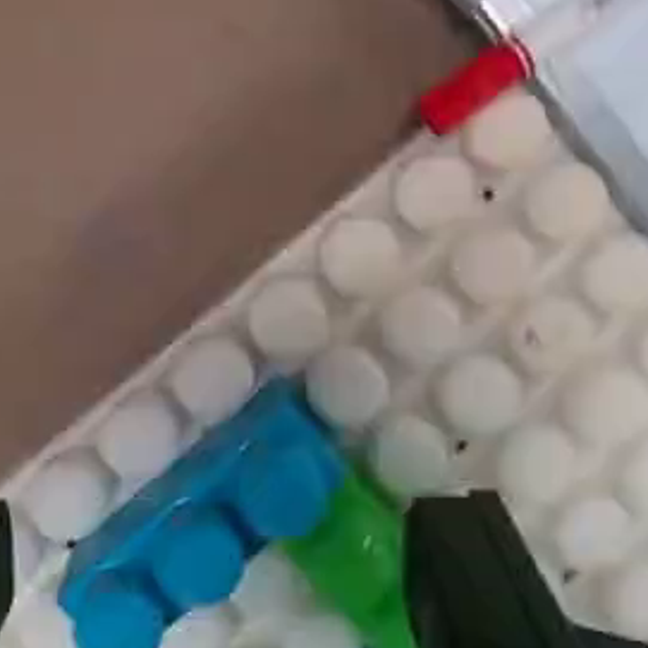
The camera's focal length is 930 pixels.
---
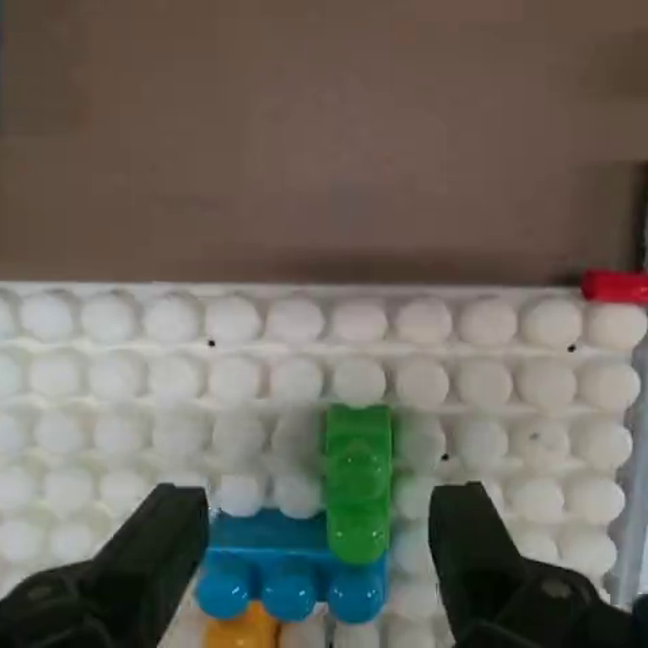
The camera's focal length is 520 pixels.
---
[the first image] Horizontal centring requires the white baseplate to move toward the left.
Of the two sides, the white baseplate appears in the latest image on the left.
